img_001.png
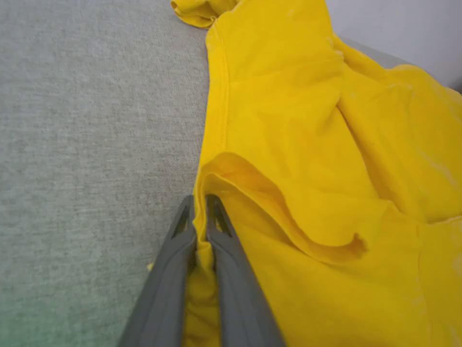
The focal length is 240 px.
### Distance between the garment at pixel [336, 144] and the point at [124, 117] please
Roughly 0.131 m

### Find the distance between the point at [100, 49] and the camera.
Roughly 0.126 m

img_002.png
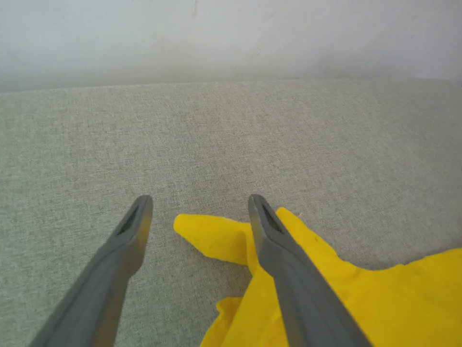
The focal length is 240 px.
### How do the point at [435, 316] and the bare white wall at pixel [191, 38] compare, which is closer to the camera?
The point at [435, 316]

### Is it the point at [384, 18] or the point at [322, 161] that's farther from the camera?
The point at [384, 18]

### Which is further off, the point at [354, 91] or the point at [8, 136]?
The point at [354, 91]

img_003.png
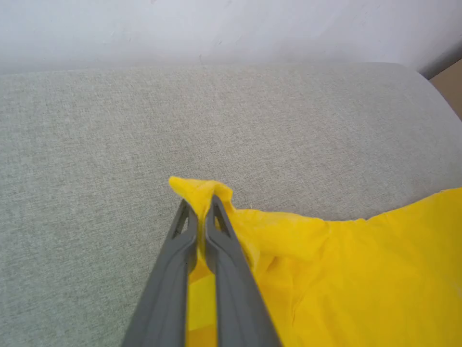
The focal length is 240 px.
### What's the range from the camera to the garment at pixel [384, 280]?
Roughly 0.188 m

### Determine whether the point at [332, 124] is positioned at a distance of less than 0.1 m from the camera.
No

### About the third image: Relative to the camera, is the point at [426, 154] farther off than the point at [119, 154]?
Yes

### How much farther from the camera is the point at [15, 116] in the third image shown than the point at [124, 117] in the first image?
0.037 m

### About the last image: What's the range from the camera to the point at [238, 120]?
Roughly 0.214 m

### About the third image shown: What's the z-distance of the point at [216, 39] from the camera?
Roughly 0.336 m

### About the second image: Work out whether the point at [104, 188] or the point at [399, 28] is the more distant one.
The point at [399, 28]

